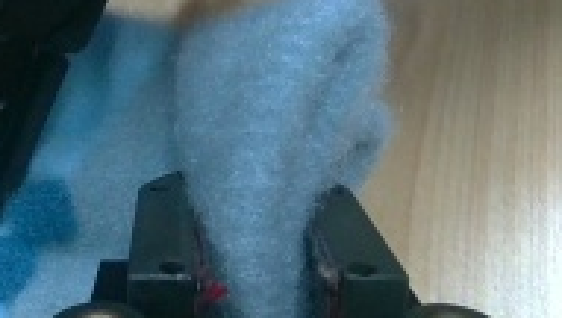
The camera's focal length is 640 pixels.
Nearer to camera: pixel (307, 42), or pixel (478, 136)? pixel (307, 42)
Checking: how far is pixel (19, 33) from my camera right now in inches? 4 in
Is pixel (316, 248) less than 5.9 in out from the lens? yes
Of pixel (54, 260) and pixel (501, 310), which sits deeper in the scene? pixel (501, 310)
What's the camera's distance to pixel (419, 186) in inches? 6 in
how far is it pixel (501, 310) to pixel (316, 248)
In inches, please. 3 in
